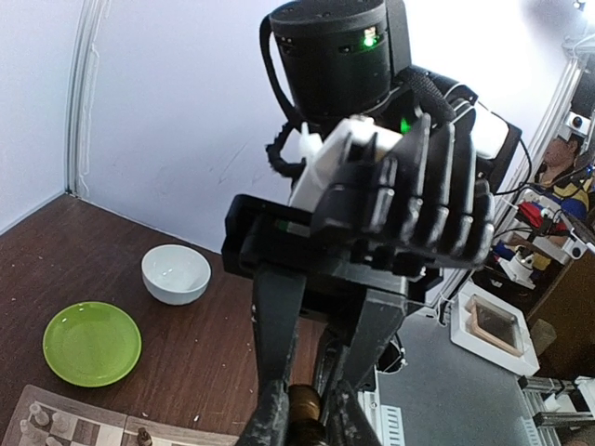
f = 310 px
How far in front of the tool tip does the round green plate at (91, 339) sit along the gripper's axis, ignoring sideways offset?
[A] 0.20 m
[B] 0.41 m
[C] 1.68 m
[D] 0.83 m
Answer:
[A]
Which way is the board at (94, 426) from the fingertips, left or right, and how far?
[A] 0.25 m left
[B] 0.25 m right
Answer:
[A]
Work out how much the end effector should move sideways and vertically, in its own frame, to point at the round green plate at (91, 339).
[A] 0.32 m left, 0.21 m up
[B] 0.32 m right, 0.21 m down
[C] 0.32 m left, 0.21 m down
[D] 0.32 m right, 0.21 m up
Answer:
[C]
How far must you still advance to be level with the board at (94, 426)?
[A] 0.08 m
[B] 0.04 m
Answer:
[A]
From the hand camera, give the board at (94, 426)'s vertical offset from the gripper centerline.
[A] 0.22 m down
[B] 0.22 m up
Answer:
[A]
